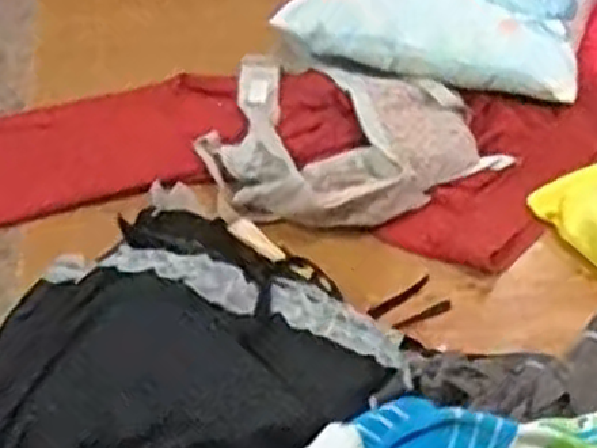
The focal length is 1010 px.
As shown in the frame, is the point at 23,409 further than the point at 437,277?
No

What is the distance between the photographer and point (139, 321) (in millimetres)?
758

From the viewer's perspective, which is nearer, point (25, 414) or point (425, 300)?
point (25, 414)

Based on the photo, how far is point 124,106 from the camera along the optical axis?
1014 millimetres

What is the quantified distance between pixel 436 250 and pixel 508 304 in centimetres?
9.8

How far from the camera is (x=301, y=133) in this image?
100.2cm

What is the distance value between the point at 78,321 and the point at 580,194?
1.457 ft

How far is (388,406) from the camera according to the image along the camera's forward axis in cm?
72.3

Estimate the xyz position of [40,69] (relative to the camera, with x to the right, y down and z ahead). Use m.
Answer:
(-0.255, -0.153, 1.099)

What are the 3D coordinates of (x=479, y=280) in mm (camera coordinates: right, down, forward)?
(160, 49, 881)

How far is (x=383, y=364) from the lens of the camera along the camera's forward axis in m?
0.75

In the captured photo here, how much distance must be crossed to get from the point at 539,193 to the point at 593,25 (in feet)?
0.77

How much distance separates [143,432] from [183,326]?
89 mm

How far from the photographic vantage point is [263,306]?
2.508 ft

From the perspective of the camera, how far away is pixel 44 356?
740 mm

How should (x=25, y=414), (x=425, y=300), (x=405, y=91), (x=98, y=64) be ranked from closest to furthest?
(x=25, y=414)
(x=425, y=300)
(x=405, y=91)
(x=98, y=64)

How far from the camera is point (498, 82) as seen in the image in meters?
0.97

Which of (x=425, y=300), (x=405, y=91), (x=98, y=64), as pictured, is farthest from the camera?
(x=98, y=64)

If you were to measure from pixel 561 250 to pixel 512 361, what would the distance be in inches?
5.70

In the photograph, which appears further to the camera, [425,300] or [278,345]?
[425,300]

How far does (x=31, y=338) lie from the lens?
756 millimetres

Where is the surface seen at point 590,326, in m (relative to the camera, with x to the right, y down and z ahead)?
(0.232, 0.081, 0.776)

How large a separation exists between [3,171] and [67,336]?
0.26 metres
